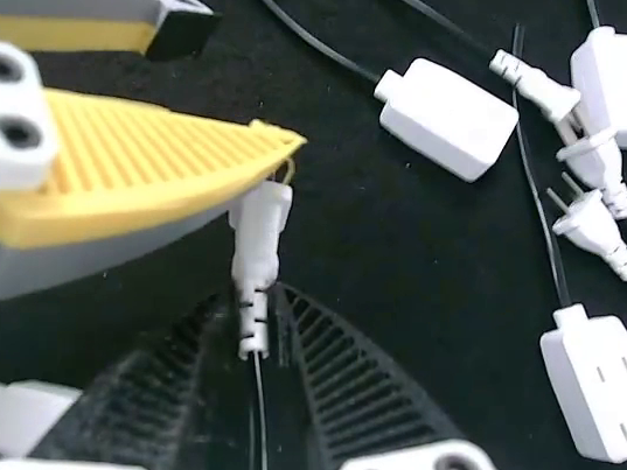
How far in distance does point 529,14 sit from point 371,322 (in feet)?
0.54

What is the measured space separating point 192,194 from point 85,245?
0.02 meters

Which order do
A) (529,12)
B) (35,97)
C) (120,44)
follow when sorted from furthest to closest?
(529,12)
(120,44)
(35,97)

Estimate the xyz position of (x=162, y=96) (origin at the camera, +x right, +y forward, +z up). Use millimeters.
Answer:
(-60, 209, 55)

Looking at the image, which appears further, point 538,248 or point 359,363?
point 538,248

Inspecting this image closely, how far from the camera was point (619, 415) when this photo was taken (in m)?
0.20

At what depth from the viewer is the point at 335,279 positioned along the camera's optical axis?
207mm

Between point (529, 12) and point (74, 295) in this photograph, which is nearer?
point (74, 295)

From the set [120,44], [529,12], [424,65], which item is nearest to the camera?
[120,44]

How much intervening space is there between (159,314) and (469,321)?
0.12 m

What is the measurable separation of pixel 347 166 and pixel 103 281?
0.10 metres

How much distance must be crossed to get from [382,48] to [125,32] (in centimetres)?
14.7

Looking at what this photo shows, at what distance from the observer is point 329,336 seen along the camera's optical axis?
0.11 meters

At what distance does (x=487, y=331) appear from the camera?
214mm

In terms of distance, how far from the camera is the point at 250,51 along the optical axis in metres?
0.22

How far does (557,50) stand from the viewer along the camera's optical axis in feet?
0.82

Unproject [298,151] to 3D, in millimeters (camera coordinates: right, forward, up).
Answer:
(-6, 215, 34)

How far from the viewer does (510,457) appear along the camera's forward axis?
205 millimetres

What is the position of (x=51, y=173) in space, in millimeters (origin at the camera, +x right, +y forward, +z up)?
(-36, 72, 8)

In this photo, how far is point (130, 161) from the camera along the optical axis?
82 mm

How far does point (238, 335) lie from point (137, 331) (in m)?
0.08

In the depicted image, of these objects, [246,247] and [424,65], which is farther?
[424,65]

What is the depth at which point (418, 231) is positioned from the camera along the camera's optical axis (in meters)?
0.22
